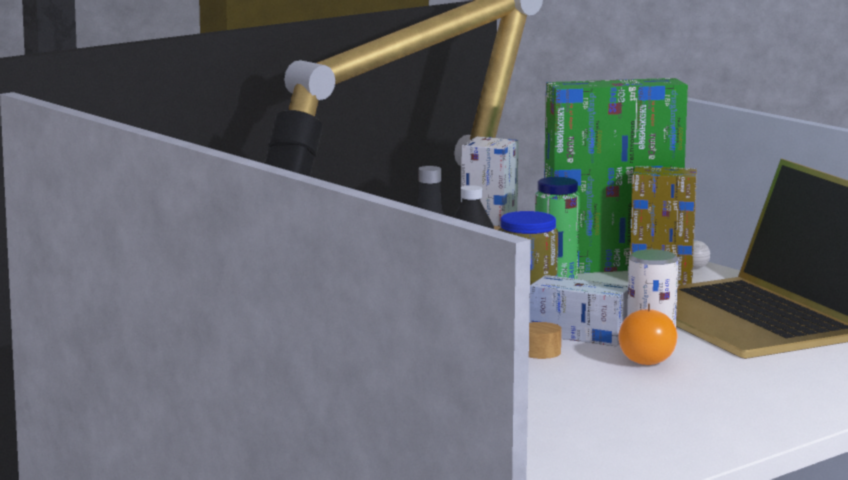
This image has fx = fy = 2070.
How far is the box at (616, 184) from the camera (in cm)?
317.5
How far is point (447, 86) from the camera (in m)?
3.471
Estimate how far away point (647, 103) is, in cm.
310.2
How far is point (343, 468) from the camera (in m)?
2.325
